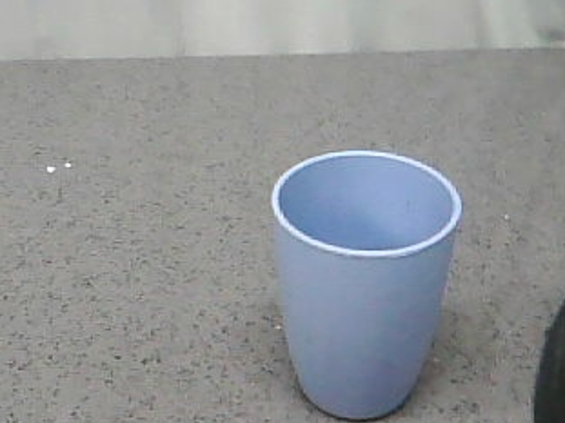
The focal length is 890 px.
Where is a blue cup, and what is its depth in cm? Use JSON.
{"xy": [366, 218], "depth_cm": 41.7}
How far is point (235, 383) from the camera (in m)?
0.429
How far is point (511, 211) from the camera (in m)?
0.550
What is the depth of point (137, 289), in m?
0.491
